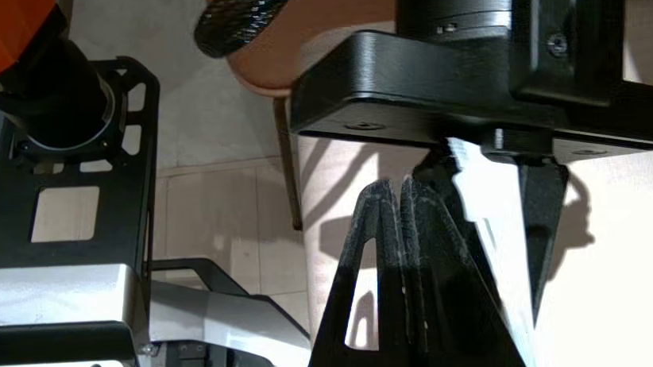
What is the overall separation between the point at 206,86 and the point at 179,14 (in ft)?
0.947

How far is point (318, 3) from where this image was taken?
763 mm

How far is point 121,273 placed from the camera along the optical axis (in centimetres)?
46.7

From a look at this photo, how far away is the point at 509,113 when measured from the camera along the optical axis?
4.73 inches

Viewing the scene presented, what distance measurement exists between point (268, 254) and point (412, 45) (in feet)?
3.438

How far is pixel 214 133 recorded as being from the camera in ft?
4.302

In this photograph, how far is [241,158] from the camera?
1.263 meters

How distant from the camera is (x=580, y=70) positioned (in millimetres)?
117

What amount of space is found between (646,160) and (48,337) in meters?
0.478

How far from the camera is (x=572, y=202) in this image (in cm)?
28.3

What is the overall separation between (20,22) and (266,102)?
956 millimetres

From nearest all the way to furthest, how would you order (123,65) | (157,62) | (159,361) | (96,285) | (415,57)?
(415,57) < (96,285) < (123,65) < (159,361) < (157,62)

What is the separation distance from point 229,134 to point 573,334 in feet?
3.702

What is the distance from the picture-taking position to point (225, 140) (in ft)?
4.251

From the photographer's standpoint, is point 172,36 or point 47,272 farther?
point 172,36

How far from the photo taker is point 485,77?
0.118m

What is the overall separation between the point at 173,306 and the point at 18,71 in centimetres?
51.7

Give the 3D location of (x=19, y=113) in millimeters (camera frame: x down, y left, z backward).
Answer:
(-60, 266, -463)

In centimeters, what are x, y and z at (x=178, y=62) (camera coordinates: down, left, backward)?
(-32.9, 39.9, -144.0)

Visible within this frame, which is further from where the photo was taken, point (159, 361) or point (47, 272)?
point (159, 361)

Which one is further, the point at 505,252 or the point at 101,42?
the point at 101,42

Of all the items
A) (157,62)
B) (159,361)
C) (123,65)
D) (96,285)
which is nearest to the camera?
(96,285)

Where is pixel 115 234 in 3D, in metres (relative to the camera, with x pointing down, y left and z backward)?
(0.048, 0.196, -0.487)
